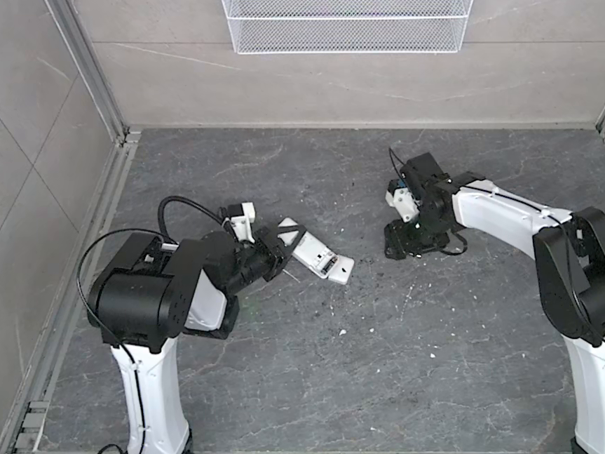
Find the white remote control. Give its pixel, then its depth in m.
(312, 251), 0.941 m
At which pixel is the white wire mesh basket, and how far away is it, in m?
(426, 11), 0.899 m
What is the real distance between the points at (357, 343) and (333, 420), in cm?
13.2
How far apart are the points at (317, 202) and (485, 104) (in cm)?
47.4
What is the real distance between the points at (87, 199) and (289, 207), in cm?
46.8
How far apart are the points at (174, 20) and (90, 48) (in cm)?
20.1
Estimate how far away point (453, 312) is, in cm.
94.0
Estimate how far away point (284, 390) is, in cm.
84.8
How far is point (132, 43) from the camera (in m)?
1.09
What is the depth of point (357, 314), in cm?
93.2
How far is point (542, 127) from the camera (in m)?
1.25
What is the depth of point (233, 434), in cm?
80.6
